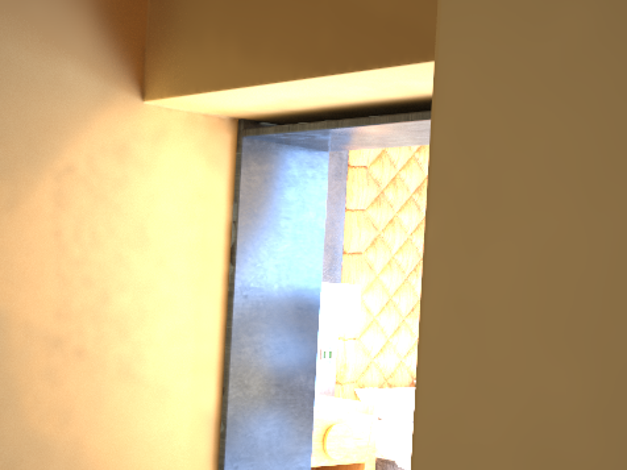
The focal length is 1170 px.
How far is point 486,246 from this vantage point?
0.78 metres

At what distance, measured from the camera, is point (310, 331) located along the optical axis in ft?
19.9

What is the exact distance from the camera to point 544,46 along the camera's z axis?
76 cm

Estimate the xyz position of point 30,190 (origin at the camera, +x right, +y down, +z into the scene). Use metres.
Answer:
(-1.21, -0.19, 5.05)

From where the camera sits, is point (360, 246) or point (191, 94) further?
point (360, 246)

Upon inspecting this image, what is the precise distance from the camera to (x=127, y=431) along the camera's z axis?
537cm

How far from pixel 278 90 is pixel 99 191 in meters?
0.99

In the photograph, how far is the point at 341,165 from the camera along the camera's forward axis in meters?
7.86

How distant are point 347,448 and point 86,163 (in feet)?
8.70

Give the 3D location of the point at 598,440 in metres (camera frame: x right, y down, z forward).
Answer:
(0.17, 0.12, 0.70)

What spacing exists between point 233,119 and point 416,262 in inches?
113

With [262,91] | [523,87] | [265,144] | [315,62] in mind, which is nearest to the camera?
[523,87]

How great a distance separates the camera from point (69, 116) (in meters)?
5.18

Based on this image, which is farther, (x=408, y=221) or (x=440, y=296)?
(x=408, y=221)

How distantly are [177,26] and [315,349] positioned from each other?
1832 millimetres

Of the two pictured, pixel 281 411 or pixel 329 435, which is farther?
pixel 329 435

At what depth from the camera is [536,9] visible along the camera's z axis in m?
0.76

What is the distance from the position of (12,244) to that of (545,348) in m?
4.49

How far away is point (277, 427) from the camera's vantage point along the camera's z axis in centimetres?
592

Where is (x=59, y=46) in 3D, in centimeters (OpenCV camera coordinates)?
(-109, -81, 515)

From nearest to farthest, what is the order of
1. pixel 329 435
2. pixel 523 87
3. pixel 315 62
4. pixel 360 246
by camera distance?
pixel 523 87
pixel 315 62
pixel 329 435
pixel 360 246

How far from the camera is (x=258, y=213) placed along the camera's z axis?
5841 millimetres

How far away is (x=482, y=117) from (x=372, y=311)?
7.27 m
